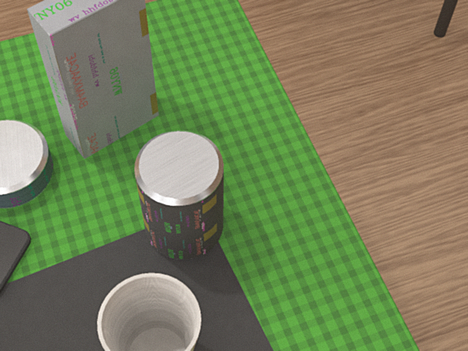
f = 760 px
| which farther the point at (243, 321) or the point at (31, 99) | the point at (31, 99) |
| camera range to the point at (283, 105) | 80.1 cm |
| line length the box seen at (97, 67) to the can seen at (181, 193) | 14.6 cm |
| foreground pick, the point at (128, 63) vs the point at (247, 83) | the point at (128, 63) |
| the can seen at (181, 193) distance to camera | 61.7 cm |
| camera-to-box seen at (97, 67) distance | 67.4 cm |
